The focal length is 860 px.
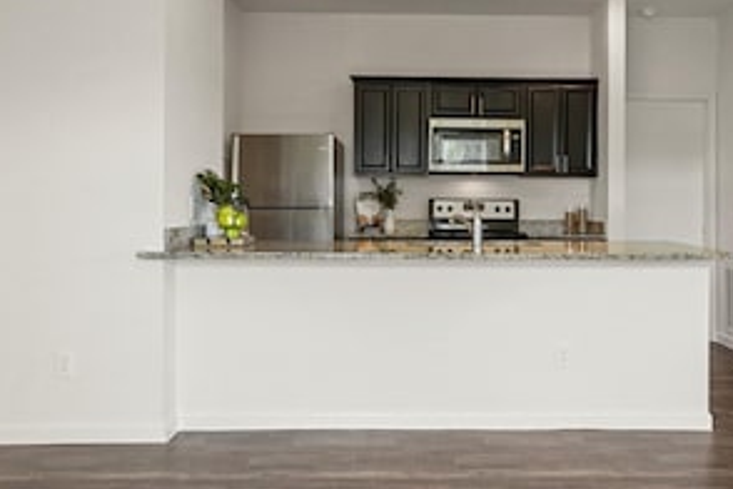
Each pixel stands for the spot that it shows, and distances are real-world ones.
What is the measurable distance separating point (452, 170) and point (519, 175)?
1.84 feet

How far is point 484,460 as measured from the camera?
12.6 feet

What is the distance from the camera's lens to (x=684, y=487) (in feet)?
11.2

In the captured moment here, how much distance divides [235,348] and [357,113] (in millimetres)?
2777

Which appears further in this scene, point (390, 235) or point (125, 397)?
point (390, 235)

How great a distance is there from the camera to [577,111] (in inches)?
259

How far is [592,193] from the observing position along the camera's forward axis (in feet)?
22.2

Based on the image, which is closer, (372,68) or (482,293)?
(482,293)

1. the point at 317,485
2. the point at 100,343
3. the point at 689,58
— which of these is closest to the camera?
the point at 317,485

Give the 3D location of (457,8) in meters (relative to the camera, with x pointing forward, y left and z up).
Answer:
(6.64, -0.72, 1.86)

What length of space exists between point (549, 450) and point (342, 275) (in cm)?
133

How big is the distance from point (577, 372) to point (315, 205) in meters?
2.40

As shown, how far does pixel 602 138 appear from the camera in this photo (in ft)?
21.1

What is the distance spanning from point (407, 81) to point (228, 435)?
3299mm

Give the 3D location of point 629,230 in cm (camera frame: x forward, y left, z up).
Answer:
(700, -220, 12)

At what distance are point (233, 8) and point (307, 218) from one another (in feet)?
6.18

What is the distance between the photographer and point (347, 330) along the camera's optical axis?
4.44 meters

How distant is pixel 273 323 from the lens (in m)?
4.45

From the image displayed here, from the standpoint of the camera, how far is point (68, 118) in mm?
4120

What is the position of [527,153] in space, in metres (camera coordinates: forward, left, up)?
(6.60, -1.26, 0.72)

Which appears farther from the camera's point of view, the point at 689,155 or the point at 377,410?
the point at 689,155

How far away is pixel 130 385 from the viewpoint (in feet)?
13.9

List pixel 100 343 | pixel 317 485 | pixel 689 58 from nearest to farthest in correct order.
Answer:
pixel 317 485 < pixel 100 343 < pixel 689 58
